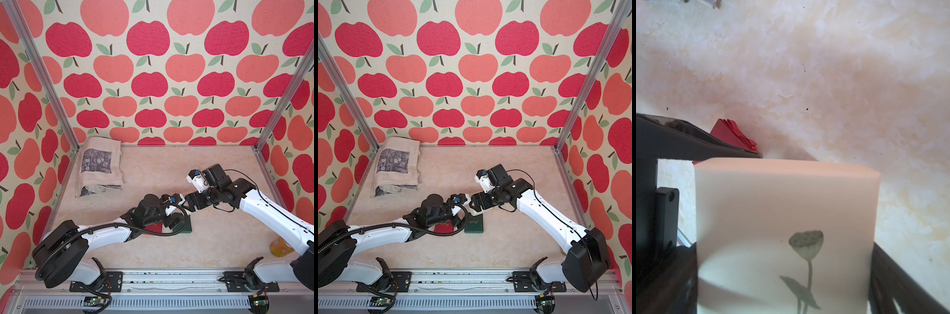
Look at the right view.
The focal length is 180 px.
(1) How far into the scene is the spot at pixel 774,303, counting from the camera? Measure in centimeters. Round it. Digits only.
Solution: 8
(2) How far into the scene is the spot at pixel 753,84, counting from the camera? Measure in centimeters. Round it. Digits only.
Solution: 29
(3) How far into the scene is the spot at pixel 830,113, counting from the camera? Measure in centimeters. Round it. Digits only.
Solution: 25
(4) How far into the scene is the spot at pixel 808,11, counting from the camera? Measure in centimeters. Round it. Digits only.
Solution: 26
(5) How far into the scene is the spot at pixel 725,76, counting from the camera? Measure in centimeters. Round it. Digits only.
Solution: 30
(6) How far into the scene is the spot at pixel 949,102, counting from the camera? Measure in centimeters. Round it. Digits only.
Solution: 21
